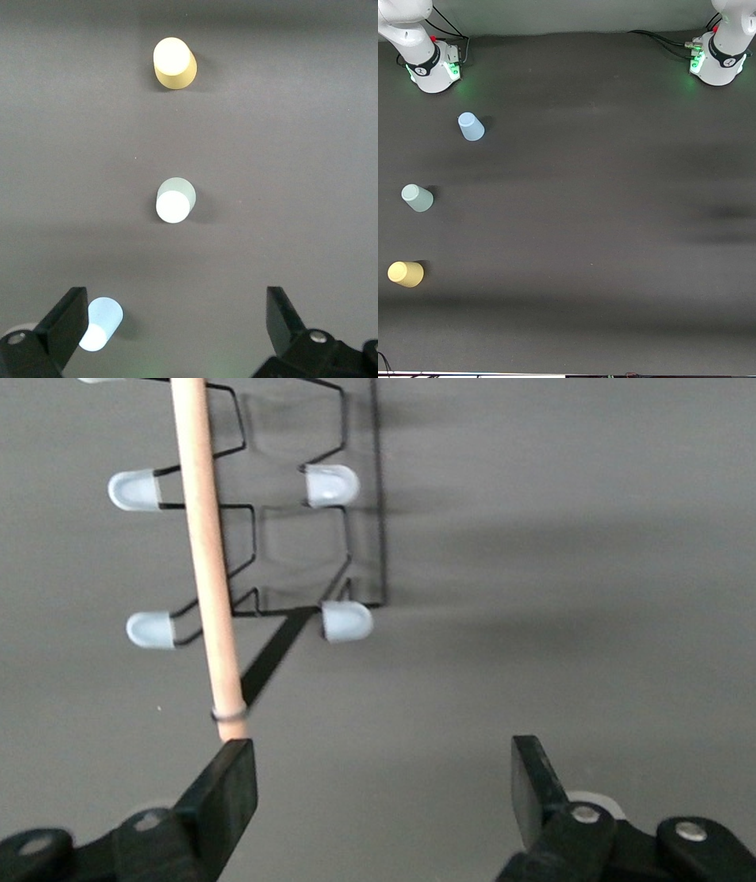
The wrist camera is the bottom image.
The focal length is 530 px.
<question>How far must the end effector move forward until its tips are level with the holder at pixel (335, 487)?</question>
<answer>It's 109 millimetres.</answer>
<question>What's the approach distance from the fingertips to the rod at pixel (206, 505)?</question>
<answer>Looks like 79 millimetres.</answer>
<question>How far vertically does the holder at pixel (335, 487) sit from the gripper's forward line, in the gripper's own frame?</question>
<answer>Offset is 100 millimetres up.</answer>
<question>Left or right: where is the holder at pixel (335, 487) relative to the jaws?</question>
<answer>left</answer>
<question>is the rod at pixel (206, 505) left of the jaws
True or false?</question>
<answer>true</answer>
